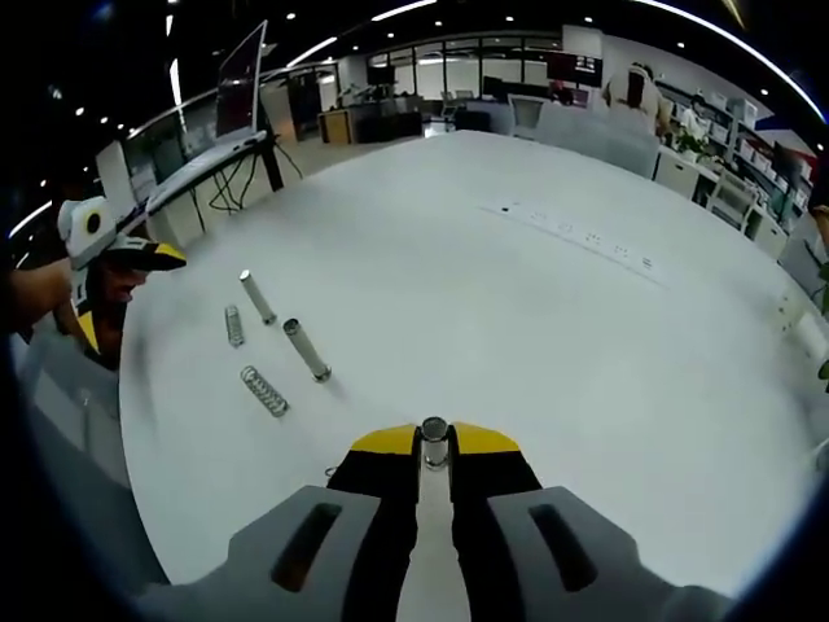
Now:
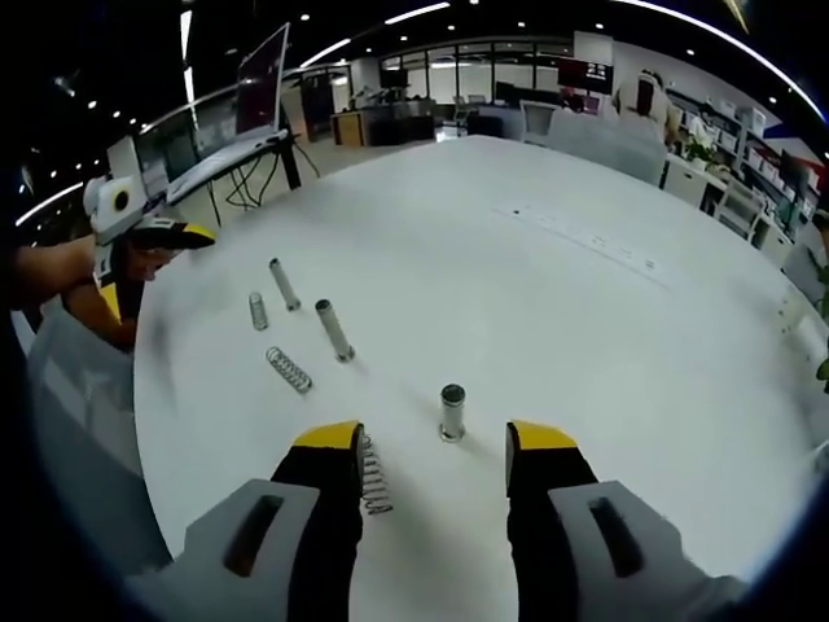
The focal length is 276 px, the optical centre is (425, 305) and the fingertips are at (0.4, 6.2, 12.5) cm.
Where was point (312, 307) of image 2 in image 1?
[282, 328]
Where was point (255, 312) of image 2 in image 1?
[231, 327]
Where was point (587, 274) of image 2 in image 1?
[581, 275]
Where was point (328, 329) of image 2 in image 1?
[300, 351]
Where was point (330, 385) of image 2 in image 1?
[307, 407]
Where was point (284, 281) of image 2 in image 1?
[258, 296]
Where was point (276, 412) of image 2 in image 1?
[253, 435]
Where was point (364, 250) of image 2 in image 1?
[343, 256]
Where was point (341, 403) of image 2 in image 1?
[318, 427]
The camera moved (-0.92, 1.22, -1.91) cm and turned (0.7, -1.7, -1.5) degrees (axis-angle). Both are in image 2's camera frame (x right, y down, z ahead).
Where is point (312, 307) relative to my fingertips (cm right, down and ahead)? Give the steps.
Same point in image 1: (282, 328)
Lens distortion: small
Without the rotation = (282, 328) rotated by (-0.7, 1.7, 1.5) degrees = (292, 327)
Shift in x = 292 - 312 = -20 px
Pixels from centre = 292 - 425 = -133 px
Depth = (focal length · move right - pixels from centre · move ahead) / shift = (276 · (-0.92) - (-133) · (-1.91)) / (-20) = (-253.92 - 254.03) / (-20) = -507.95 / (-20) = 25.4 cm
Right of the camera ≈ -11.0 cm
Down from the camera ≈ 0.2 cm
Offset = (right, down, depth) - fingertips = (-11.0, 0.2, 25.4) - (0.4, 6.2, 12.5) = (-11.4, -6.0, 12.9) cm
Between the fingers? no
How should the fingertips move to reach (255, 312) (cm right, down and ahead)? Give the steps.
Same point in image 1: (231, 327)
Lens distortion: too large to triangulate
Depth ≈ 24.8 cm
Right of the camera ≈ -17.7 cm
Down from the camera ≈ 0.7 cm
Offset = (right, down, depth) - fingertips = (-17.7, 0.7, 24.8) - (0.4, 6.2, 12.5) = (-18.1, -5.5, 12.3) cm
Between the fingers? no
